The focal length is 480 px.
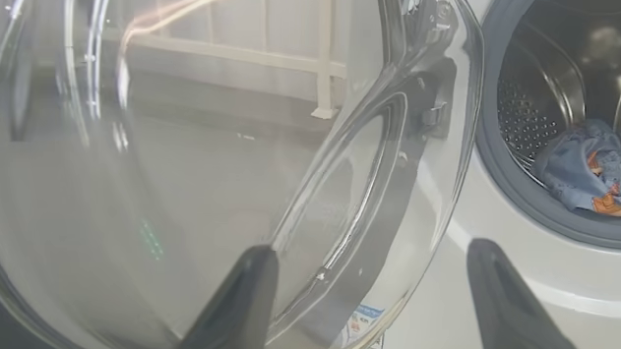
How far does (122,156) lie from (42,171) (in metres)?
0.028

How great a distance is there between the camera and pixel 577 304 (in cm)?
50.3

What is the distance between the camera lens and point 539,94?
784 millimetres

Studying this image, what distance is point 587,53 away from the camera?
73.1 centimetres

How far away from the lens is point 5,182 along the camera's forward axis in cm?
18.6

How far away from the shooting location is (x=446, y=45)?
293 millimetres

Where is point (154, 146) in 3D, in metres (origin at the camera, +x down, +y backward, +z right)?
(-0.011, -0.214, -0.064)

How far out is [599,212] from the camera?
19.76 inches

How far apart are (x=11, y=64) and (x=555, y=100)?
2.607 feet

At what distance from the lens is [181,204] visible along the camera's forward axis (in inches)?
8.86

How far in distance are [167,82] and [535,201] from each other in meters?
0.431

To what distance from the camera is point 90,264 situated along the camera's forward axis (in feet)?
0.689

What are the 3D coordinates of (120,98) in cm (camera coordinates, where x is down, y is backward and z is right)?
(-2.9, -20.3, -7.3)

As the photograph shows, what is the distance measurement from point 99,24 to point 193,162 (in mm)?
66

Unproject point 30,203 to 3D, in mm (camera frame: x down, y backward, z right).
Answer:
(11, -192, -102)

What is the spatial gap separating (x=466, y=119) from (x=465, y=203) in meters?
0.234

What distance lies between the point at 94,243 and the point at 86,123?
0.049 meters

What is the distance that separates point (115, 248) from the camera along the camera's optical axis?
8.39 inches
